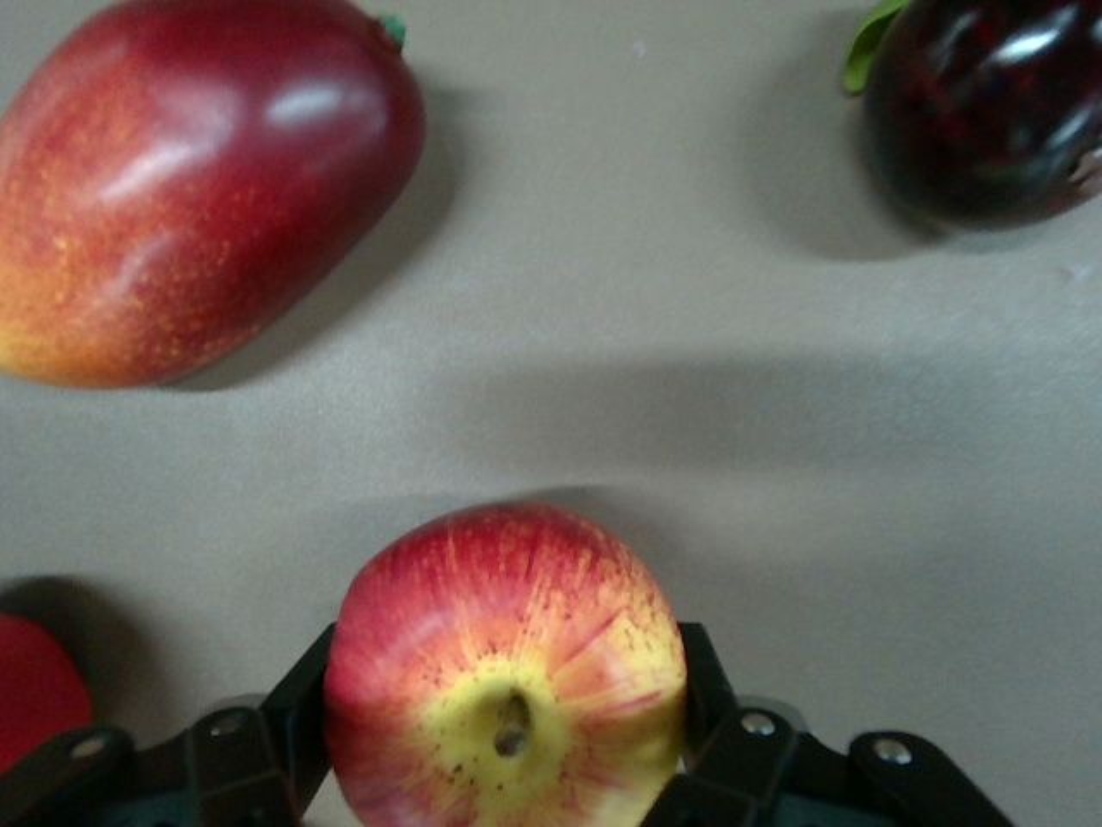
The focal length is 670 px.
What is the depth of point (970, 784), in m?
0.095
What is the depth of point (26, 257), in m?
0.129
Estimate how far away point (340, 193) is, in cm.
14.1
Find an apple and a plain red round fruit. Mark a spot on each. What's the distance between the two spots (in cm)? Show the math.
Apple: at (507, 671), depth: about 11.5 cm
Plain red round fruit: at (43, 693), depth: about 15.5 cm
Offset in the image plane: about 11.3 cm
Depth offset = 15.5 - 11.5 = 4.0 cm
Straight-line distance = sqrt(offset in the image plane^2 + depth offset^2) = sqrt(11.3^2 + 4.0^2) = 12.0 cm
